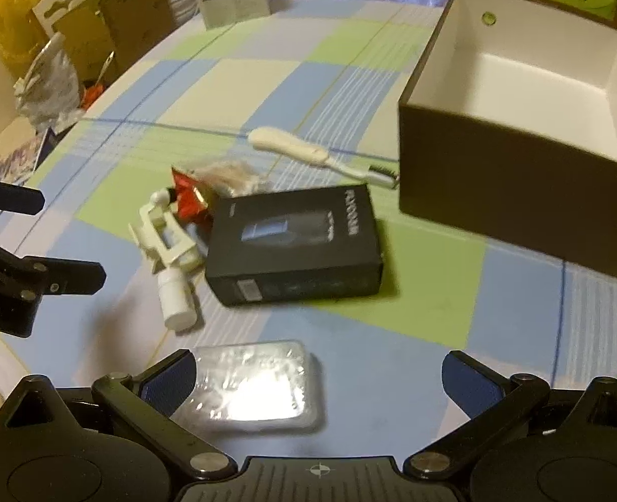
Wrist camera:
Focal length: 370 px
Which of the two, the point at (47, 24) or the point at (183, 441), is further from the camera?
In terms of distance to the camera, between the point at (47, 24) and the point at (183, 441) the larger belongs to the point at (47, 24).
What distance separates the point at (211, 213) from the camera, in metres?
The z-distance from the camera to the point at (211, 213) is 0.326 m.
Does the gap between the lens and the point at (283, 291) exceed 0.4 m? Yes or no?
no
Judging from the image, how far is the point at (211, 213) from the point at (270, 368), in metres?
The Euclidean distance from the point at (211, 213) to the point at (270, 368) measures 0.154 m.
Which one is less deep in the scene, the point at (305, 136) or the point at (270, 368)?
Between the point at (305, 136) and the point at (270, 368), the lens is nearest to the point at (270, 368).
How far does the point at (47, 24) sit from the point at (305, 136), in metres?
distance from the point at (305, 136) to the point at (47, 24) is roughly 1.452 m
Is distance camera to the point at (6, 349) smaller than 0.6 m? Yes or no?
yes
